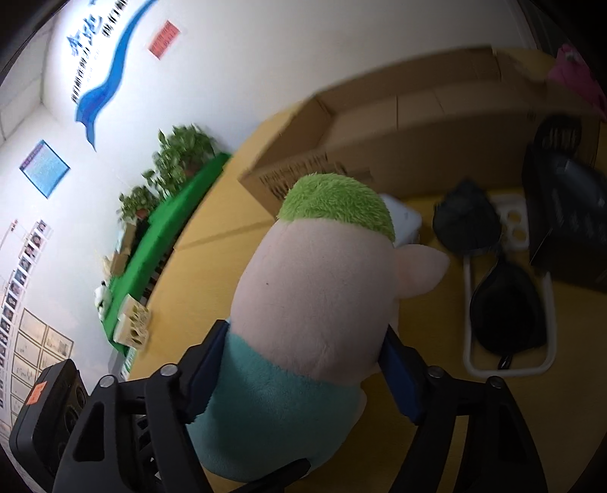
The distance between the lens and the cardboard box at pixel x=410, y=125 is 15 cm.
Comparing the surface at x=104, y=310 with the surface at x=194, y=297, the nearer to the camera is the surface at x=194, y=297.
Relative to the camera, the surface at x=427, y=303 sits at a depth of 16 cm.
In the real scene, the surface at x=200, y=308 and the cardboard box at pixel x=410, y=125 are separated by 37 cm, point to point.
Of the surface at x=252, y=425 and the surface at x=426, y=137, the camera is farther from the surface at x=426, y=137.
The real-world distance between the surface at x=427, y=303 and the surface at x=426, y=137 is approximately 14 cm.
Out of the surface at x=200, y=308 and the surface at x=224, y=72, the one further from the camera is the surface at x=224, y=72.
